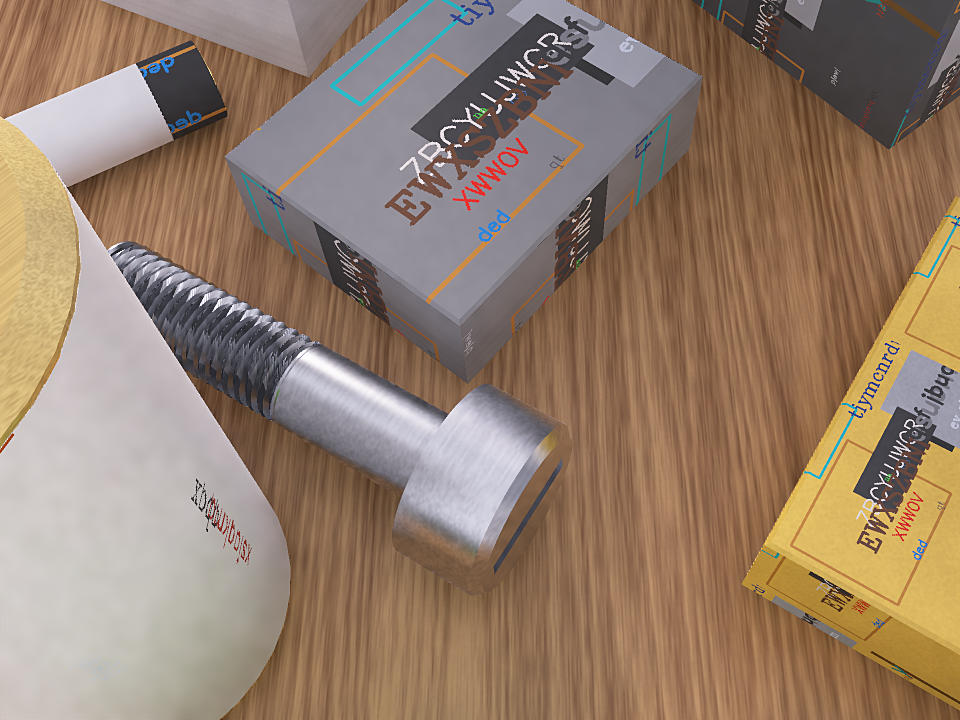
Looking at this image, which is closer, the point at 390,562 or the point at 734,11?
the point at 390,562

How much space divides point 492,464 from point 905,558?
7.6cm

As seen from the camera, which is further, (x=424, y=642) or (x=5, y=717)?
(x=424, y=642)

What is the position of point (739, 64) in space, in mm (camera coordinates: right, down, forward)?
(70, -79, 282)

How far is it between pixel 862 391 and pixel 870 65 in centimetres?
9.3

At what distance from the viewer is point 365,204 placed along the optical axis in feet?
0.760

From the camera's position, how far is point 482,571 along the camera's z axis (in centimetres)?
19.3

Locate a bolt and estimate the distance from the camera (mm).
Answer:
(372, 424), 206 mm

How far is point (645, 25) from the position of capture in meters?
0.291

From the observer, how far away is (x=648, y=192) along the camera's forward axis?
0.264 meters

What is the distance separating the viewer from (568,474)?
229 mm

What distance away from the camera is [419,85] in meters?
0.248

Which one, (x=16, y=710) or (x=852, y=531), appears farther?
(x=852, y=531)

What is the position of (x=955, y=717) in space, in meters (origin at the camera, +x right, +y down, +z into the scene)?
(0.091, 0.068, 0.201)

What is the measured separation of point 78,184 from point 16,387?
0.182 metres

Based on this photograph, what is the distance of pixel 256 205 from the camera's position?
0.251 m

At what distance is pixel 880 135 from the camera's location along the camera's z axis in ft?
0.867

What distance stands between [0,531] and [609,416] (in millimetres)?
145
